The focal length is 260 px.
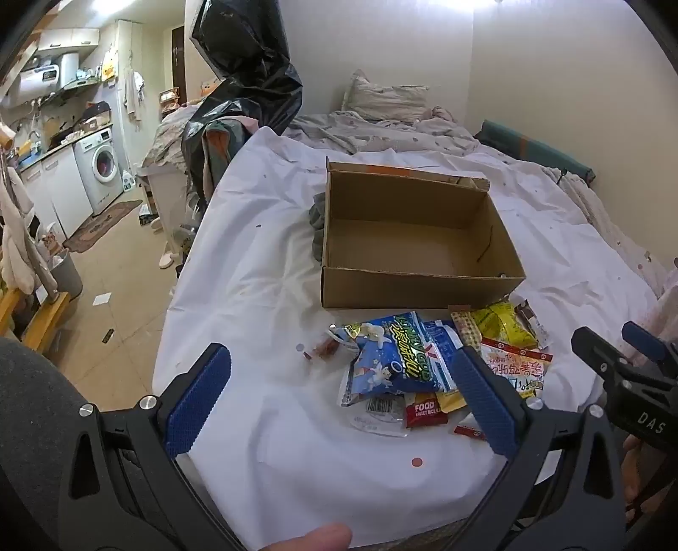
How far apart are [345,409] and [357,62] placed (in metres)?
1.88

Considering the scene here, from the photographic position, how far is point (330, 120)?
132.5 centimetres

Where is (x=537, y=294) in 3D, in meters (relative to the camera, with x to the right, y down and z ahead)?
(0.364, 0.042, 0.383)

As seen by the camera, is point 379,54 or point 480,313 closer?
point 480,313

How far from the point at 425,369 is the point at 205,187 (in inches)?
26.79

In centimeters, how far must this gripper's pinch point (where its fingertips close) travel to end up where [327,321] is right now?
21.0

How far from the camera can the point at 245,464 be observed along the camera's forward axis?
16.8 centimetres

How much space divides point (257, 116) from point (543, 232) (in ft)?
2.95

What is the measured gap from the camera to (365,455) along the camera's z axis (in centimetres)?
19.8

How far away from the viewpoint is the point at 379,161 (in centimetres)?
91.3

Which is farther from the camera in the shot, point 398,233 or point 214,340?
point 398,233

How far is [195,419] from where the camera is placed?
71 mm

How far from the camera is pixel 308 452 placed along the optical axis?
192 mm

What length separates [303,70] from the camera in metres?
1.32

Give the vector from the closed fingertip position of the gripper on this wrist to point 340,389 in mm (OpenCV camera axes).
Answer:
(0, 82, 111)

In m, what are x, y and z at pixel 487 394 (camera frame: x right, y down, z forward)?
(0.051, 0.043, 0.073)

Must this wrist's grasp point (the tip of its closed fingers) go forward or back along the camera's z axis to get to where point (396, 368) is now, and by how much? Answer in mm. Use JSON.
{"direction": "forward", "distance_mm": 92}

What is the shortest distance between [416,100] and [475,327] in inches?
67.84

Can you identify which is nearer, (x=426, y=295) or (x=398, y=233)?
(x=426, y=295)

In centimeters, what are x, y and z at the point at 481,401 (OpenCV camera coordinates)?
(5.1, 4.7, 7.6)

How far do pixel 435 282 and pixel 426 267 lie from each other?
0.12 metres

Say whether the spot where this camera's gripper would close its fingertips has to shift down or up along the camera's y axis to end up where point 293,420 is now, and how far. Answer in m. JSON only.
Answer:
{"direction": "down", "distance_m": 0.108}

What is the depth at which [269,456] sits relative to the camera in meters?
0.18

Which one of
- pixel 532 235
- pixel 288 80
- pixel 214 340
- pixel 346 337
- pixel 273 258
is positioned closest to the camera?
pixel 346 337

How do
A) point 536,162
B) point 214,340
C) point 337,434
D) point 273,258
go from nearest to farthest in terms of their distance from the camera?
point 337,434 < point 214,340 < point 273,258 < point 536,162

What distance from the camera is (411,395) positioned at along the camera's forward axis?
0.24 meters

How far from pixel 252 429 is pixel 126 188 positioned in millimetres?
3174
